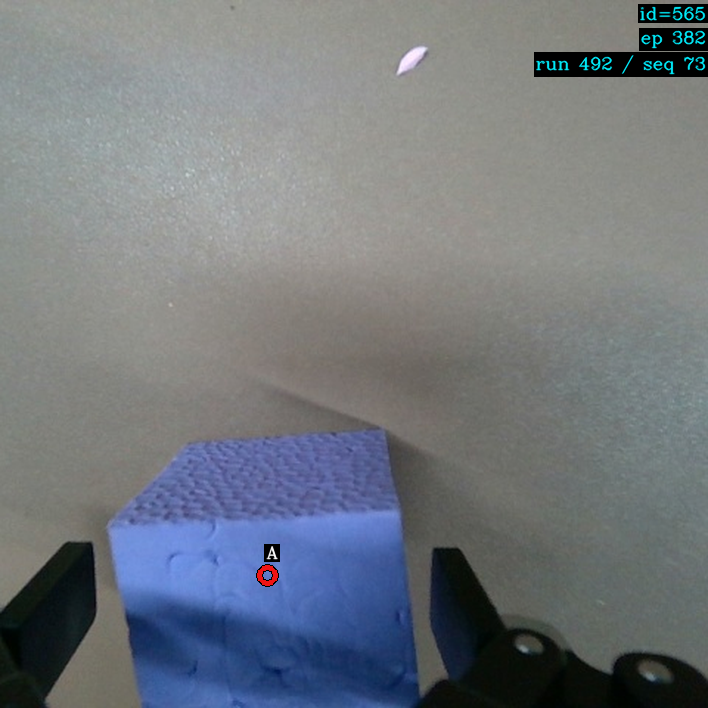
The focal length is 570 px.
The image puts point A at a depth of eleven centimetres.
